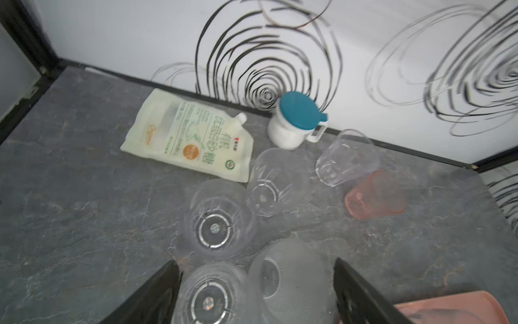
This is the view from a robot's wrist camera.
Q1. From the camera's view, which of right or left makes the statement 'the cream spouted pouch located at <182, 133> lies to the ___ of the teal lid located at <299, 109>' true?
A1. left

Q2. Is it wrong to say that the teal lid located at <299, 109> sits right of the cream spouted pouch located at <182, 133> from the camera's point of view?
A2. no

